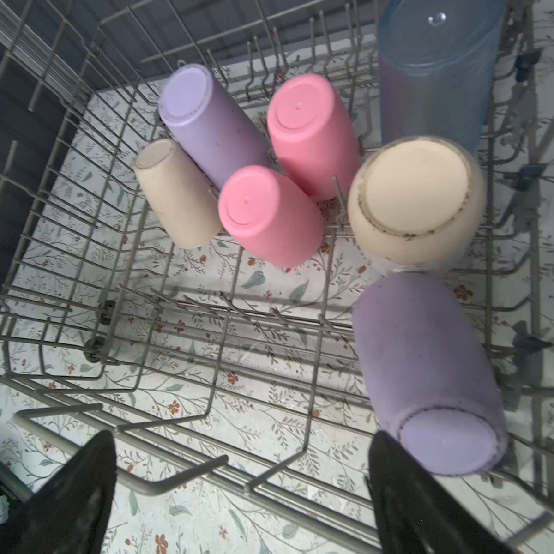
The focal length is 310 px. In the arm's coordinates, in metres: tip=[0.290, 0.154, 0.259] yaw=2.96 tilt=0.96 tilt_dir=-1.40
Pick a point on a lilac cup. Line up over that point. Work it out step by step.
Lilac cup: at (425, 374)
Spot straight below the gripper: (347, 425)
Gap right in the image: about 0.060 m
Gap up in the image: about 0.025 m
Image right, in the arm's axes = (cos(yaw), sin(yaw)) = (cos(2.96), sin(2.96)) = (-0.984, 0.181)
Image up, in the arm's axes = (-sin(yaw), cos(yaw)) = (-0.181, -0.984)
Move = gap right * image right + gap up * image up = 0.060 * (-0.984, 0.181) + 0.025 * (-0.181, -0.984) = (-0.064, -0.014) m
Target = tip + move = (0.290, 0.154) + (-0.064, -0.014) = (0.226, 0.140) m
Distance to move = sqrt((-0.064)^2 + (-0.014)^2) = 0.066 m
Already lined up (within 0.02 m)? 0.066 >= 0.02, so no
